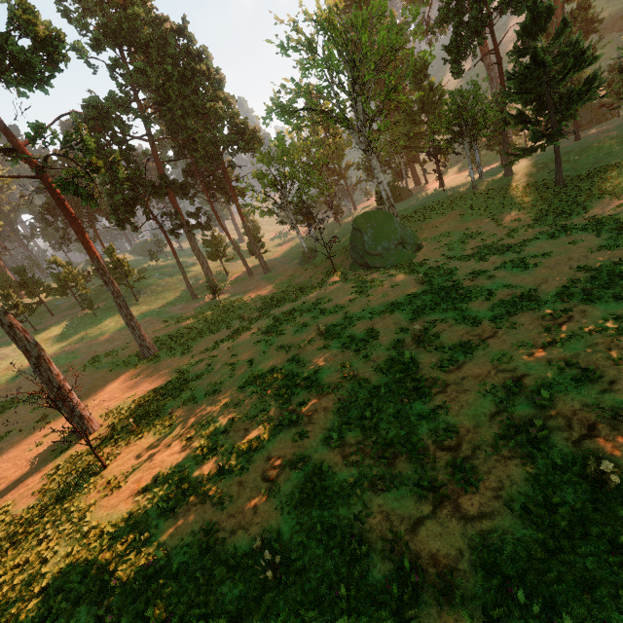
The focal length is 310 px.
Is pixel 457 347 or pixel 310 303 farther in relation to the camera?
pixel 310 303

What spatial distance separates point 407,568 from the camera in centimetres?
693

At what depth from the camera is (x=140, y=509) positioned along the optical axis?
1162cm

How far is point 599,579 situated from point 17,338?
2433 cm

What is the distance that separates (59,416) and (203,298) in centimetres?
2284

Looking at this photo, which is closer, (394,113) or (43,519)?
(43,519)

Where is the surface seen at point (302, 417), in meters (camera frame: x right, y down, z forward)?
(-0.39, 4.48, 13.22)

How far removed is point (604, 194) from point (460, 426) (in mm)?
26600

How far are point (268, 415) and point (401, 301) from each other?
11.4m

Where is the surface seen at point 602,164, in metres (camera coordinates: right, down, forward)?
(26.28, -13.25, 28.17)

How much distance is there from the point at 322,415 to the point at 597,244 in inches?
756

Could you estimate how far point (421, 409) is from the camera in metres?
11.3

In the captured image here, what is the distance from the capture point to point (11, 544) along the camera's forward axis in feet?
40.5

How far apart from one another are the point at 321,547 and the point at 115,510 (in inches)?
351

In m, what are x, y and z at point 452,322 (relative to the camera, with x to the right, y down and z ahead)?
(7.21, 0.57, 15.98)

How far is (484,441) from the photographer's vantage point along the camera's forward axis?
366 inches

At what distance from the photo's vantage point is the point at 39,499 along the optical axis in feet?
48.2

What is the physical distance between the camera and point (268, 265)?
48469mm

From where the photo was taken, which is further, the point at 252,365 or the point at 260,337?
the point at 260,337

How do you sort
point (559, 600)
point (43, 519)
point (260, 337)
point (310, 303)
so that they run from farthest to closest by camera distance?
point (310, 303), point (260, 337), point (43, 519), point (559, 600)

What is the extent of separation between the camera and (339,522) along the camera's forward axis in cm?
847

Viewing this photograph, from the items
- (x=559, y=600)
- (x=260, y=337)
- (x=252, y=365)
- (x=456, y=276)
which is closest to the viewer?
(x=559, y=600)

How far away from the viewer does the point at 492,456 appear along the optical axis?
8805 mm
